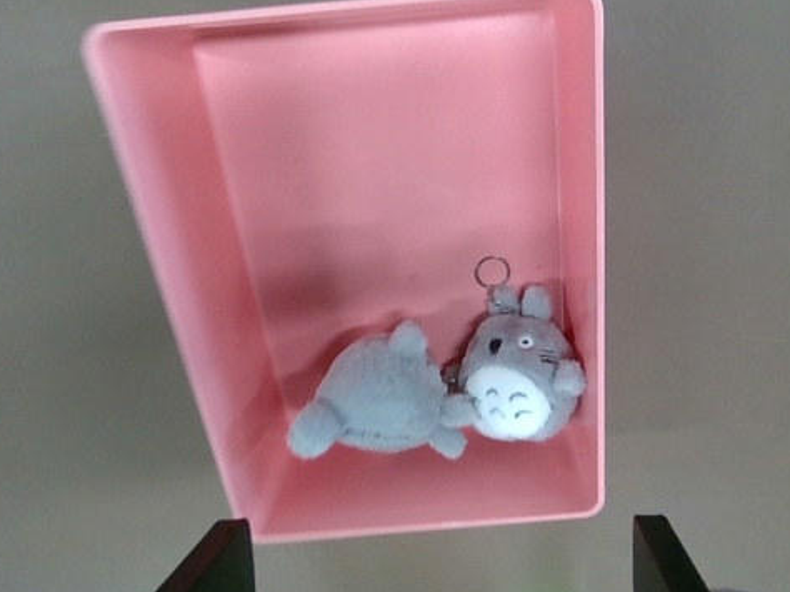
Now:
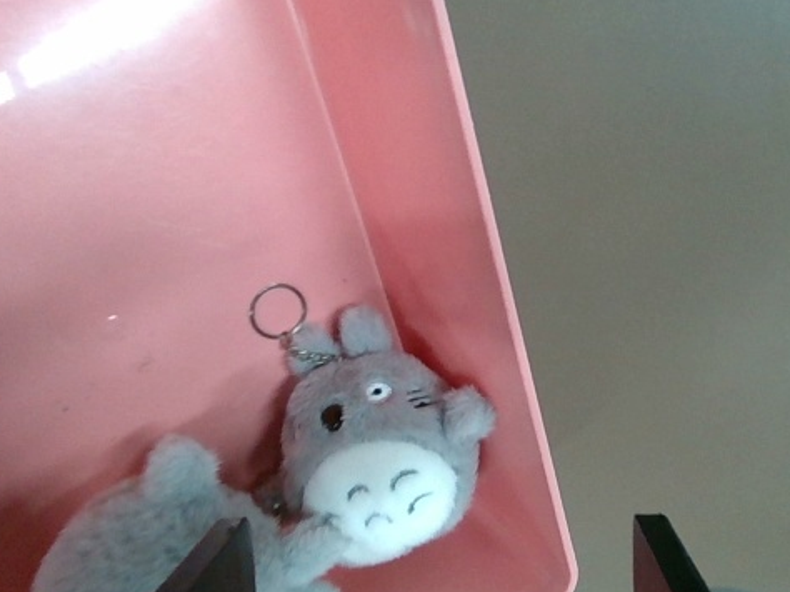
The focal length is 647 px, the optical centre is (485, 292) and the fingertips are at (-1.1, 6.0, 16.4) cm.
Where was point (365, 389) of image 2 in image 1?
[519, 337]
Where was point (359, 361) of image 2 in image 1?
[524, 319]
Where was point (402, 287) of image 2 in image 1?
[569, 286]
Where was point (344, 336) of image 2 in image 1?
[523, 301]
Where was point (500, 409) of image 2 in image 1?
[589, 383]
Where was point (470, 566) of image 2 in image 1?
[549, 469]
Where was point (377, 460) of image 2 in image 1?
[508, 380]
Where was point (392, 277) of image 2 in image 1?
[566, 277]
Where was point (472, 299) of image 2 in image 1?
[591, 309]
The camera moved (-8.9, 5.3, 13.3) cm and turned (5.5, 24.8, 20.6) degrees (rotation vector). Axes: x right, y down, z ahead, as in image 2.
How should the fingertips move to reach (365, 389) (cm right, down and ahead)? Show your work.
Same point in image 1: (519, 337)
Lens distortion: small
Corrected for the turn = (519, 337) rotated by (-5.5, -24.8, -20.6) degrees = (259, 442)
Parallax in x = 259 - 365 = -106 px
Pixels from centre = 259 - 485 = -226 px
Depth = (focal length * move right - pixels from centre * move ahead) / parallax = (647 * (-8.9) - (-226) * 13.3) / (-106) = (-5758.3 - (-3005.8)) / (-106) = -2752.5 / (-106) = 26.0 cm
Right of the camera = (x - centre x) * depth / focal length = (365 - 485) * 26.0 / 647 = -4.8 cm
Down from the camera = (y - centre y) * depth / focal length = (389 - 292) * 26.0 / 647 = 3.9 cm
From the fingertips = (right, down, depth) - fingertips = (-4.8, 3.9, 26.0) - (-1.1, 6.0, 16.4) = (-3.7, -2.1, 9.6) cm
If I closed now, would that point be between the fingertips? no
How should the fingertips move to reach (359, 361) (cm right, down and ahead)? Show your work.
Same point in image 1: (524, 319)
Lens distortion: small
Corrected for the turn = (524, 319) rotated by (-5.5, -24.8, -20.6) degrees = (257, 422)
Parallax in x = 257 - 359 = -102 px
Pixels from centre = 257 - 485 = -228 px
Depth = (focal length * move right - pixels from centre * move ahead) / parallax = (647 * (-8.9) - (-228) * 13.3) / (-102) = (-5758.3 - (-3032.4)) / (-102) = -2725.9 / (-102) = 26.7 cm
Right of the camera = (x - centre x) * depth / focal length = (359 - 485) * 26.7 / 647 = -5.2 cm
Down from the camera = (y - centre y) * depth / focal length = (361 - 292) * 26.7 / 647 = 2.8 cm
From the fingertips = (right, down, depth) - fingertips = (-5.2, 2.8, 26.7) - (-1.1, 6.0, 16.4) = (-4.1, -3.2, 10.3) cm
If I closed now, would that point be between the fingertips? no
